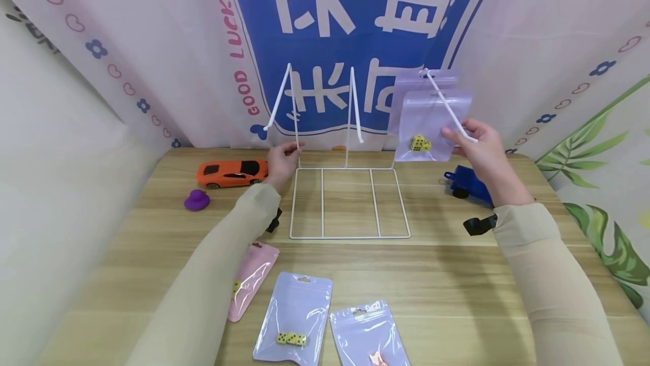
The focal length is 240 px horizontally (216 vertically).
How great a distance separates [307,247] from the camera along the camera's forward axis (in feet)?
1.623

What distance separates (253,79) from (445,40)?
36.8 centimetres

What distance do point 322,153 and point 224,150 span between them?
25.7 cm

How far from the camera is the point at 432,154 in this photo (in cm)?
44.7

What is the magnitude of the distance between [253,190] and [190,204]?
216 millimetres

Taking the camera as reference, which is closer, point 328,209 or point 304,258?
point 304,258

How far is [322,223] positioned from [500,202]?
0.326m

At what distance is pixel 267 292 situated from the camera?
44.3cm

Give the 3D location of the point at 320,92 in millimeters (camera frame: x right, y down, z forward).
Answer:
(-25, -202, 487)

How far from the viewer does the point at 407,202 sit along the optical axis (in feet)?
1.882

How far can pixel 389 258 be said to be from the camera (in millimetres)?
487

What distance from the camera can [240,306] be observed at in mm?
417

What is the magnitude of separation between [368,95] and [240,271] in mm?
459

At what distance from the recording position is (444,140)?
0.425 metres

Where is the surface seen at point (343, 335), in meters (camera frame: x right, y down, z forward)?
(0.017, 0.273, 0.395)

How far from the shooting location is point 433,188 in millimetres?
604

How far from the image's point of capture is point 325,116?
1.816 ft

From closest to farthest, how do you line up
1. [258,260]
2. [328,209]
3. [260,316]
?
1. [260,316]
2. [258,260]
3. [328,209]

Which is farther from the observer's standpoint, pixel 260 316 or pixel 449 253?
pixel 449 253

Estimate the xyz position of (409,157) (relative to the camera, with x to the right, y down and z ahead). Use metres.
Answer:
(0.143, -0.055, 0.456)

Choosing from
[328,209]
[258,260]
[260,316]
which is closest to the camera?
[260,316]

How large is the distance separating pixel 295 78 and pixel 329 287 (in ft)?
1.419

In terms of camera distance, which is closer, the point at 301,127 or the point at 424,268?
the point at 424,268
